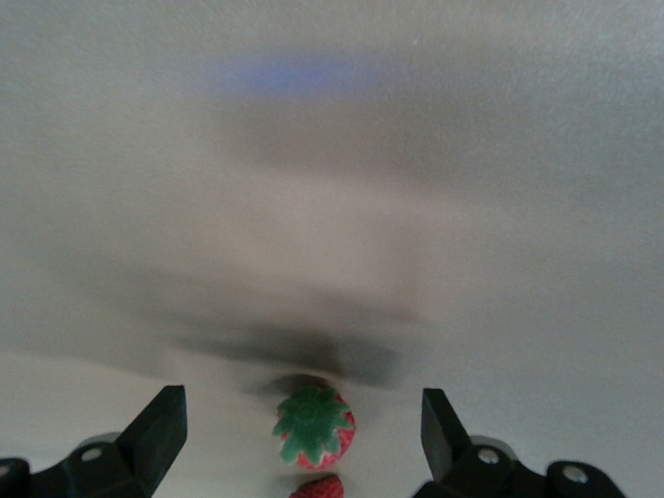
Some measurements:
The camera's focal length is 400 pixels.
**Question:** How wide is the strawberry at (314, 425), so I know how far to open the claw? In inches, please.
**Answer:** 1.2

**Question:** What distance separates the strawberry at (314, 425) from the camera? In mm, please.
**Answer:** 151

